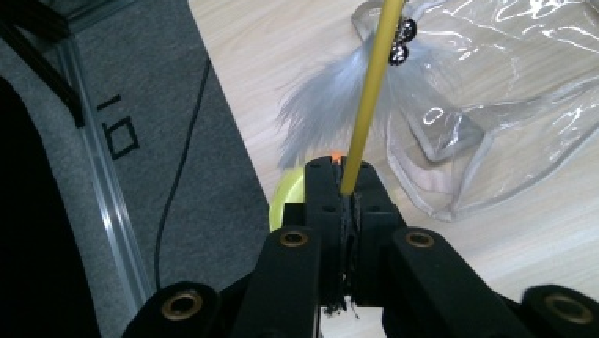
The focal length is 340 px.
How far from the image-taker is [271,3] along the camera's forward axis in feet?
1.47

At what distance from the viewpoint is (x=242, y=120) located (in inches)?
17.19

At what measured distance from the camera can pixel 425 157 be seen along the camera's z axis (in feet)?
1.28

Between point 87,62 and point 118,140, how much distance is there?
1.074 feet

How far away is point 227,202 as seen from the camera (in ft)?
3.59

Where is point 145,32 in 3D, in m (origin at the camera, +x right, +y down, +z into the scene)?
(-0.546, -0.485, 1.213)

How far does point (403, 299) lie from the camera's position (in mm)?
70

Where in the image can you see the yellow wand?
[371, 87]

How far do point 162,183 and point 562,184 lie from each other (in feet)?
3.53

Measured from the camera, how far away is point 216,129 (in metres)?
1.13

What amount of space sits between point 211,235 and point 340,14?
84.7cm

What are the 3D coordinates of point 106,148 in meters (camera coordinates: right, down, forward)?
(-0.671, -0.071, 1.192)

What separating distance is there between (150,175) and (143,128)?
16.6 centimetres

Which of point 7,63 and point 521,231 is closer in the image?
point 521,231

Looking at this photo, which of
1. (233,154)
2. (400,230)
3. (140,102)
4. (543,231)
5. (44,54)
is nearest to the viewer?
(400,230)

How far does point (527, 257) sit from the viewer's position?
36.4cm

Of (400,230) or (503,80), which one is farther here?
(503,80)

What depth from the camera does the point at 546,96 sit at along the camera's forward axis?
375mm
